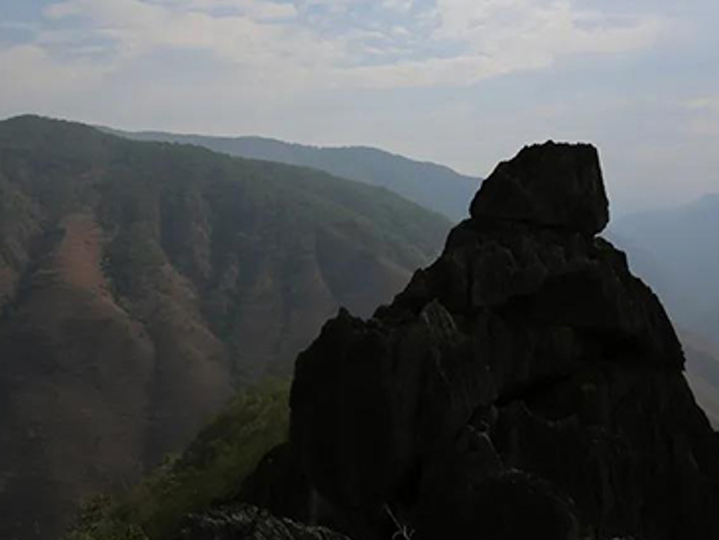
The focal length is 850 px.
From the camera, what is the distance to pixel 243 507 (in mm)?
15633

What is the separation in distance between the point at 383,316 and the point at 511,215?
22.7 feet

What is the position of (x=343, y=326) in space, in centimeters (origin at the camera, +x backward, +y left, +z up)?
(-2017, 37, -134)

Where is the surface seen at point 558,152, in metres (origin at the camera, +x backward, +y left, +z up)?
(-26.91, -6.31, 3.72)

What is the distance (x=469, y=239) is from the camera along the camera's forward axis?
25.9 metres

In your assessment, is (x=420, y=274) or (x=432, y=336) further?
(x=420, y=274)

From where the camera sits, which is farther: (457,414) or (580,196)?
(580,196)

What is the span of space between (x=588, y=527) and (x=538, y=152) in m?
12.7

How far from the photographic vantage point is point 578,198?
2676 cm

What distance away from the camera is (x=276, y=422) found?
193 feet

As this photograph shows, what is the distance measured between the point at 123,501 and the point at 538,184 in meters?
45.7

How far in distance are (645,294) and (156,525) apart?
94.6 ft

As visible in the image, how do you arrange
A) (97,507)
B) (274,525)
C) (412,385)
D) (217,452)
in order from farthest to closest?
(217,452)
(97,507)
(412,385)
(274,525)

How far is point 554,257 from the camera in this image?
24.8 metres

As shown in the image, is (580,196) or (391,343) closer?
(391,343)

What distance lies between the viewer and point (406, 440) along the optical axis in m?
18.8

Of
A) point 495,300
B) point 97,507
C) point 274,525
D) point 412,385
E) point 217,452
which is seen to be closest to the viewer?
point 274,525

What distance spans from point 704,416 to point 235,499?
529 inches

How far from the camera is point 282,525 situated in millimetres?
14418

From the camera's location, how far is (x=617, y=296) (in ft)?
78.6

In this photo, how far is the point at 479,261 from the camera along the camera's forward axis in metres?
23.7

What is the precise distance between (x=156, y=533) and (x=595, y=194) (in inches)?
1071

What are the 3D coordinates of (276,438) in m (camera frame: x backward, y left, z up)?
(-53.29, 5.20, -10.60)
